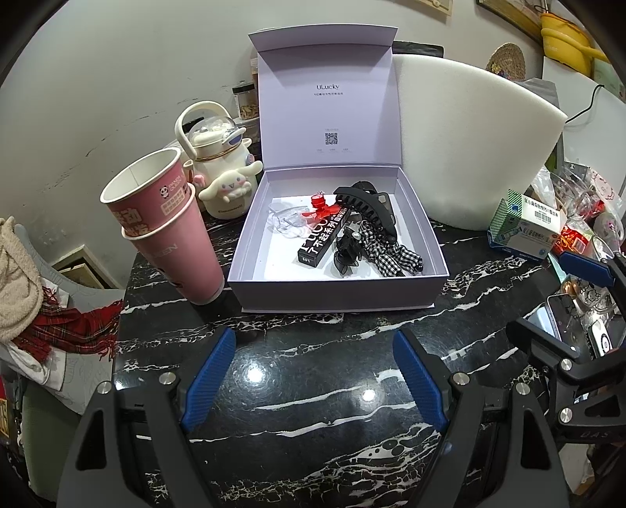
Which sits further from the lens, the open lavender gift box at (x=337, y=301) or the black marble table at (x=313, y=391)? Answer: The open lavender gift box
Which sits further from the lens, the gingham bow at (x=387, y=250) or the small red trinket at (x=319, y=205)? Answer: The small red trinket
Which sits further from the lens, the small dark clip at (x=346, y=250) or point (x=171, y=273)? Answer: The small dark clip at (x=346, y=250)
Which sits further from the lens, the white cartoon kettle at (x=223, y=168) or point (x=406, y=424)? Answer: The white cartoon kettle at (x=223, y=168)
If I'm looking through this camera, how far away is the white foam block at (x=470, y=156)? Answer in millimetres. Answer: 250 millimetres
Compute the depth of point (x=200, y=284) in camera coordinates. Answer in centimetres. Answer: 24.8 centimetres
